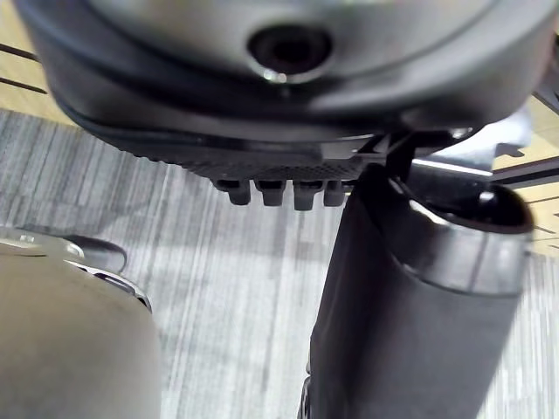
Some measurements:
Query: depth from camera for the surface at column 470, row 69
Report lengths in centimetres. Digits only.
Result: 4.3
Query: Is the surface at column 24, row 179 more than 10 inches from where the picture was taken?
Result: yes
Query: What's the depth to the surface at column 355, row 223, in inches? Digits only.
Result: 2.5
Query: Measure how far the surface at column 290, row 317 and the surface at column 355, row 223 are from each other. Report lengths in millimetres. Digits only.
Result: 655
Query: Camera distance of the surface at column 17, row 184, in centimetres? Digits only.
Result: 46.3
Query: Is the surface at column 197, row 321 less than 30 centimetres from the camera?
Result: no
